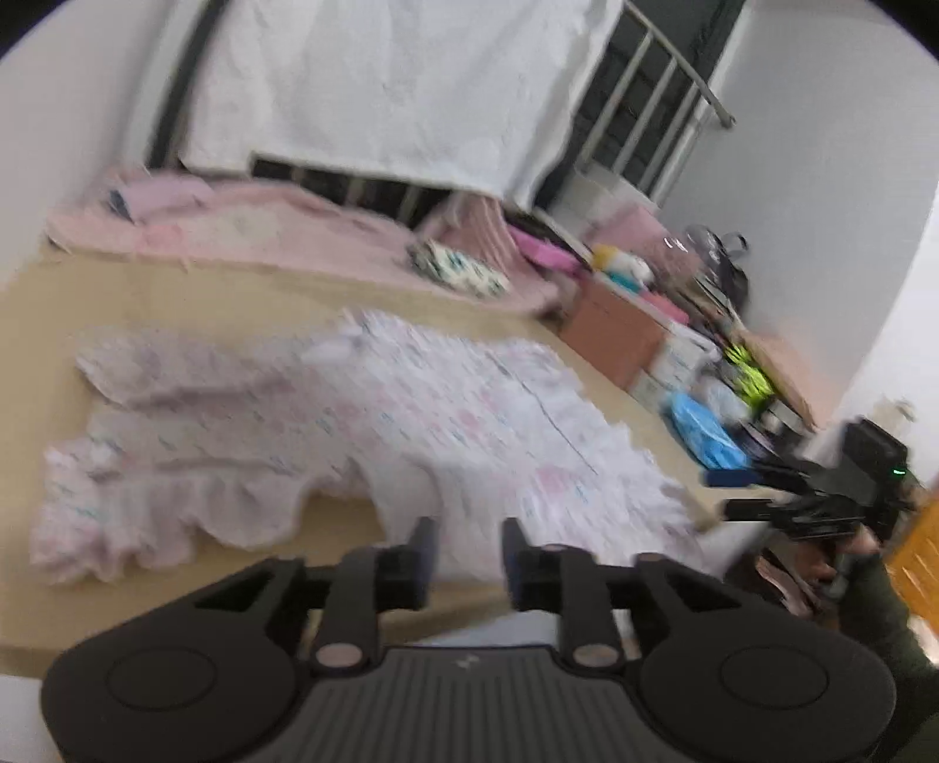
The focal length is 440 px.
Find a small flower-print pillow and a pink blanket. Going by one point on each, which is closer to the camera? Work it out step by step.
Small flower-print pillow: pixel (458, 270), depth ≈ 66.6 cm
Pink blanket: pixel (282, 235), depth ≈ 55.5 cm
Comparison: 55.5 < 66.6
Closer: pink blanket
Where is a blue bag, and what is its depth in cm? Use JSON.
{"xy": [699, 429], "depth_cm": 58.3}
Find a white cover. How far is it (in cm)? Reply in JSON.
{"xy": [399, 88], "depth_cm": 61.5}
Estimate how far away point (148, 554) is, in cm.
16.2
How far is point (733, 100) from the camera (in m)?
0.95
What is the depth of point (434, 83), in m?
0.63
